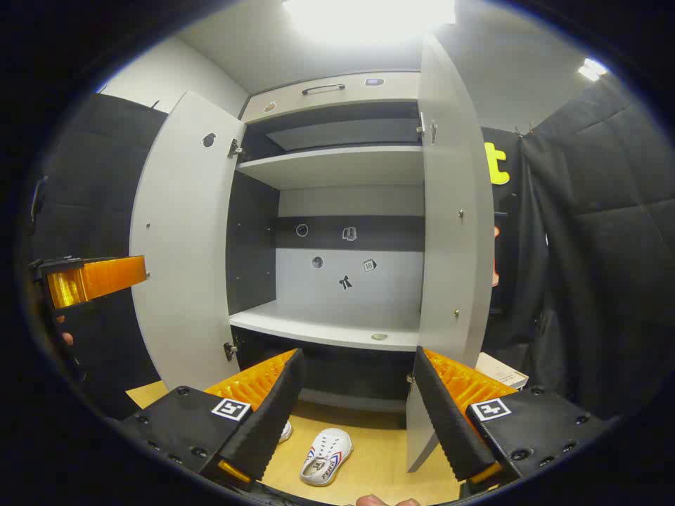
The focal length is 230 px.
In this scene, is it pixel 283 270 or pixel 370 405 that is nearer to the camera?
pixel 370 405

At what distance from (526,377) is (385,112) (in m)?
0.953

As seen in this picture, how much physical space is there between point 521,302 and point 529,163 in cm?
78.6

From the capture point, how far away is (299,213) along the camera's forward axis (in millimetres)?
758

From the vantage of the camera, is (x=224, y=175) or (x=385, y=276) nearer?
(x=224, y=175)

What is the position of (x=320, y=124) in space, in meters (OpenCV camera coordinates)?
(-0.062, -0.448, 0.588)

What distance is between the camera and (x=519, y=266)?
75.4 cm

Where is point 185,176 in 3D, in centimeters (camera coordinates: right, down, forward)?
(-34.7, -19.6, 39.4)

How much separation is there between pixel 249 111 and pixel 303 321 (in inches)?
29.28

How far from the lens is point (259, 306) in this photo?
650mm

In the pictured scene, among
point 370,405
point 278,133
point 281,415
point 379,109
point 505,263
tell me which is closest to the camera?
point 281,415

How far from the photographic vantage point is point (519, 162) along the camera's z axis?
783 millimetres

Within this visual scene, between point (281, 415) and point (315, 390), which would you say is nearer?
point (281, 415)

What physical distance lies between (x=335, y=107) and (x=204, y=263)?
1.824ft

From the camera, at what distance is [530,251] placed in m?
0.727

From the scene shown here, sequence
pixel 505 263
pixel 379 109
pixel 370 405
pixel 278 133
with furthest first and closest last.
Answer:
pixel 505 263
pixel 278 133
pixel 379 109
pixel 370 405

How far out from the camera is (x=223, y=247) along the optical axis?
20.41 inches

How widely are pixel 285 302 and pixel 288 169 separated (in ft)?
1.560

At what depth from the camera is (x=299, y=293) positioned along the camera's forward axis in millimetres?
747

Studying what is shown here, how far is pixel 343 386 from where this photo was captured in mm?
483

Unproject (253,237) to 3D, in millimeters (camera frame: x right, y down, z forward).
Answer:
(-256, -52, 649)

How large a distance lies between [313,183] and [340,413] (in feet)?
2.587

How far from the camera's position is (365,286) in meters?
0.691
